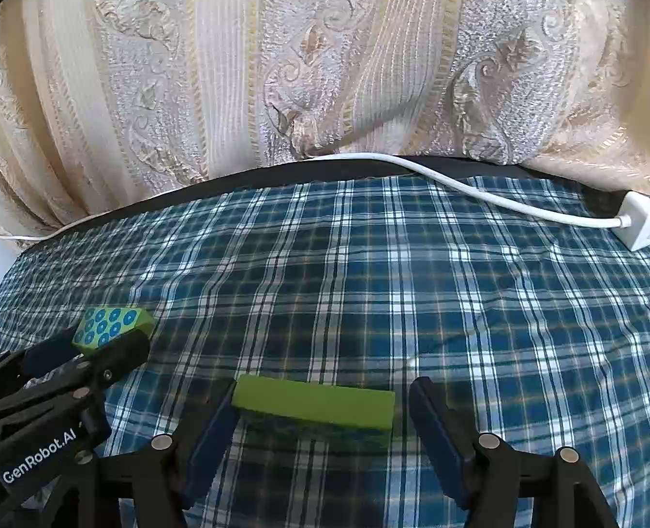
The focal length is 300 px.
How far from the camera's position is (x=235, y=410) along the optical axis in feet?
0.32

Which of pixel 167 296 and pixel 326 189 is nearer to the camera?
pixel 167 296

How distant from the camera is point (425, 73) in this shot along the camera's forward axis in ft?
0.60

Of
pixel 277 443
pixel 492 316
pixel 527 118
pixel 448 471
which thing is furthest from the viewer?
pixel 527 118

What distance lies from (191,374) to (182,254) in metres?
0.11

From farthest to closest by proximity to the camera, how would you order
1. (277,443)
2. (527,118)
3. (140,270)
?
(140,270)
(527,118)
(277,443)

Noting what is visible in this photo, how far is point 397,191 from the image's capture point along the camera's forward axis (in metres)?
0.23

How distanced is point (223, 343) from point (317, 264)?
73 mm

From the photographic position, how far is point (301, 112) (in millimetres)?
243

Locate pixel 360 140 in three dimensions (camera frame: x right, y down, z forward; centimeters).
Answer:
(3.2, -11.7, 26.3)

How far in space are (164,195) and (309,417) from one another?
0.32 m

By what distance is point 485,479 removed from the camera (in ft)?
0.16

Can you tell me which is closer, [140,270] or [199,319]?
[199,319]

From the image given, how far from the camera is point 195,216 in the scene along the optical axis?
257 mm

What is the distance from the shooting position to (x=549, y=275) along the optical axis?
149 mm

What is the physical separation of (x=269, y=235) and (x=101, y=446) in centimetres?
18.1

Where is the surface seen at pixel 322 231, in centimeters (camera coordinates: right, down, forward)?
(-0.1, -2.3, 20.6)

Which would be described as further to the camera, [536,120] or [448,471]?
[536,120]

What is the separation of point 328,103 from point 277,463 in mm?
254

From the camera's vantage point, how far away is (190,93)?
0.23 meters

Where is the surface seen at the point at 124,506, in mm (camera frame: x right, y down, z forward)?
(-103, 115, 86)

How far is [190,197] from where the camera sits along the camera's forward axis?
0.29 metres

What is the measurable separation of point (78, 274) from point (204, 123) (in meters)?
0.20
